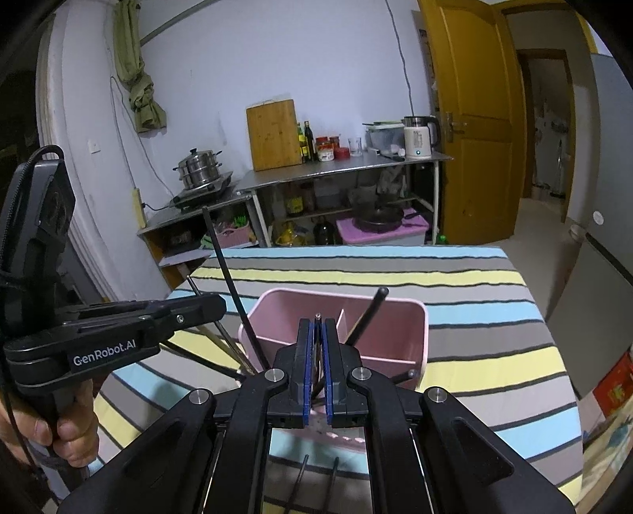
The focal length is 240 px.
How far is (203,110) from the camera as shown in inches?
48.81

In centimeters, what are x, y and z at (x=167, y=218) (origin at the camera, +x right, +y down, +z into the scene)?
(-83.2, -26.8, 118.1)

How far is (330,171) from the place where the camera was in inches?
44.13

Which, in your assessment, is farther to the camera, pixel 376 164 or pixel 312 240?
pixel 312 240

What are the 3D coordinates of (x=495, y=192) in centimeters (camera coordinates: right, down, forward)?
(130.4, -52.7, 134.1)

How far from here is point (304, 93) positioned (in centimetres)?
125.5

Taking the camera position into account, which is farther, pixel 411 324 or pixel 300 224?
pixel 300 224

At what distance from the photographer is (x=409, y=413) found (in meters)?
0.06

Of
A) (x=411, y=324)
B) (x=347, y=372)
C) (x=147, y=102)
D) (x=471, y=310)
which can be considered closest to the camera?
(x=347, y=372)

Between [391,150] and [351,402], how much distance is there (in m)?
1.48

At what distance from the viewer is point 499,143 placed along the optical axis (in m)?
1.14

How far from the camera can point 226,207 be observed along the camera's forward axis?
4.017 feet

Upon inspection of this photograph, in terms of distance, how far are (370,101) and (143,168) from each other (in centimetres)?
154.4

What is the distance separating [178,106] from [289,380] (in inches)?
71.03

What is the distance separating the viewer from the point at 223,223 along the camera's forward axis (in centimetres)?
126.2

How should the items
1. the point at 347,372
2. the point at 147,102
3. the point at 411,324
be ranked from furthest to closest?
the point at 147,102
the point at 411,324
the point at 347,372

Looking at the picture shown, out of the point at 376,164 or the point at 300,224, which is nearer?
the point at 376,164

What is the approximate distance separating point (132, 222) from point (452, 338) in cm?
150.5

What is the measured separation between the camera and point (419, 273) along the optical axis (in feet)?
1.39

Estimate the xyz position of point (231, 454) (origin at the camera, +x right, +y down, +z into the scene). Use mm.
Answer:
(-21, 48, 45)

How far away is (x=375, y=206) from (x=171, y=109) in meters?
1.53

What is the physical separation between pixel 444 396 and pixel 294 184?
1.49 meters

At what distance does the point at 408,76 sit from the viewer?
1195 millimetres
